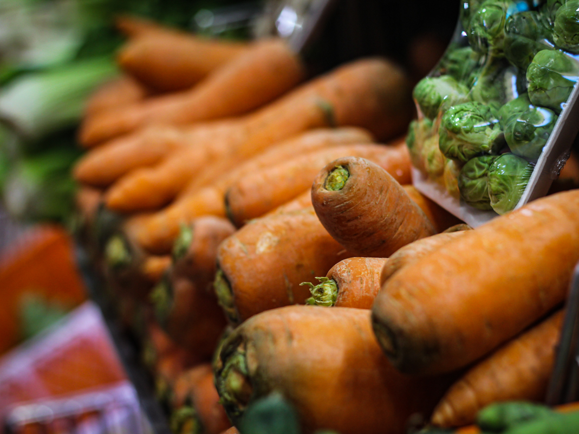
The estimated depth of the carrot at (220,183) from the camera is 18.9 inches.
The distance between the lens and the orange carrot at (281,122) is 20.4 inches.
